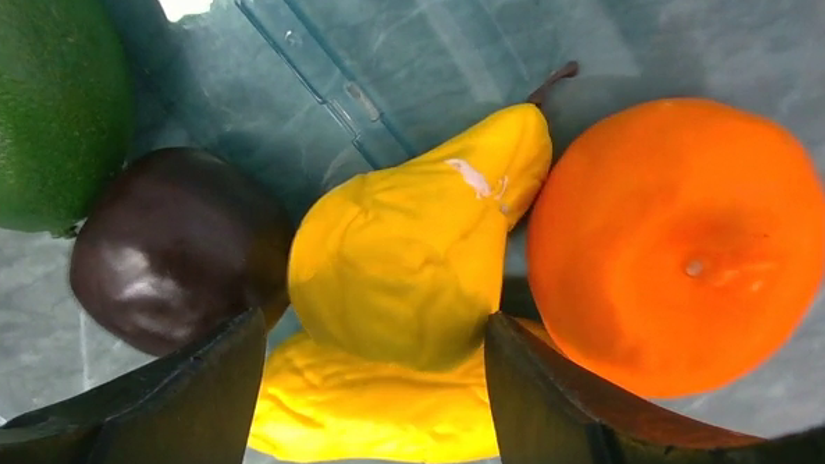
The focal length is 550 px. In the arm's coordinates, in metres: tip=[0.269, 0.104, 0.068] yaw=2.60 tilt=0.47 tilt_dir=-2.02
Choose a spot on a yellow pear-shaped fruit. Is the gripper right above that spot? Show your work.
Yellow pear-shaped fruit: pixel (397, 269)
Spot straight below the gripper: (371, 324)
Offset right in the picture ≈ 0.007 m
Offset up in the picture ≈ 0.021 m
Picture right, in the arm's axes = (cos(yaw), sin(yaw)) = (cos(2.60), sin(2.60)) = (-0.857, 0.516)
Picture up, in the arm's axes = (-sin(yaw), cos(yaw)) = (-0.516, -0.857)
Move = offset right × picture right + offset up × picture up = 0.007 × (-0.857, 0.516) + 0.021 × (-0.516, -0.857) = (-0.017, -0.014) m
Target = tip + move = (0.269, 0.104) + (-0.017, -0.014) = (0.252, 0.090) m
Distance to move = √((-0.017)² + (-0.014)²) = 0.022 m
Lined up (within 0.02 m)? 0.022 ≥ 0.02, so no
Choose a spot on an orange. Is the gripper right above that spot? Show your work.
Orange: pixel (678, 223)
Spot straight below the gripper: (371, 324)
Offset right in the picture ≈ 0.078 m
Offset up in the picture ≈ 0.029 m
Picture right, in the arm's axes = (cos(yaw), sin(yaw)) = (cos(2.60), sin(2.60)) = (-0.857, 0.516)
Picture up, in the arm's axes = (-sin(yaw), cos(yaw)) = (-0.516, -0.857)
Move = offset right × picture right + offset up × picture up = 0.078 × (-0.857, 0.516) + 0.029 × (-0.516, -0.857) = (-0.082, 0.015) m
Target = tip + move = (0.269, 0.104) + (-0.082, 0.015) = (0.187, 0.119) m
Distance to move = √((-0.082)² + 0.015²) = 0.083 m
Lined up (within 0.02 m)? 0.083 ≥ 0.02, so no
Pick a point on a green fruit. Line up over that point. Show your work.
Green fruit: pixel (32, 74)
Spot straight below the gripper: (371, 324)
Offset right in the picture ≈ -0.081 m
Offset up in the picture ≈ 0.065 m
Picture right, in the arm's axes = (cos(yaw), sin(yaw)) = (cos(2.60), sin(2.60)) = (-0.857, 0.516)
Picture up, in the arm's axes = (-sin(yaw), cos(yaw)) = (-0.516, -0.857)
Move = offset right × picture right + offset up × picture up = -0.081 × (-0.857, 0.516) + 0.065 × (-0.516, -0.857) = (0.036, -0.098) m
Target = tip + move = (0.269, 0.104) + (0.036, -0.098) = (0.305, 0.006) m
Distance to move = √(0.036² + (-0.098)²) = 0.104 m
Lined up already (within 0.02 m)? 0.104 ≥ 0.02, so no
